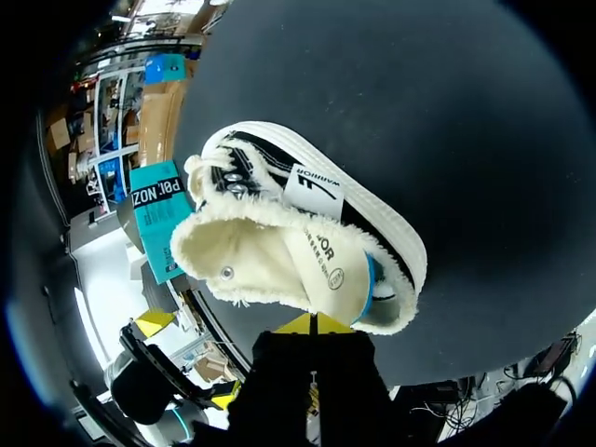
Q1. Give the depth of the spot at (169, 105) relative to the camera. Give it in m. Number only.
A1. 0.478

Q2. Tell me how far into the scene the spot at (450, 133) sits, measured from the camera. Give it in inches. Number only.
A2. 3.6

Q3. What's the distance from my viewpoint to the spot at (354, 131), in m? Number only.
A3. 0.134

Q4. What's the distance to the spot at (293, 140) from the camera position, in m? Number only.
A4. 0.155

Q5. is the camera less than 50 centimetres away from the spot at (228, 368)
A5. no

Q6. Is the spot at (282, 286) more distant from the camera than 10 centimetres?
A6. yes

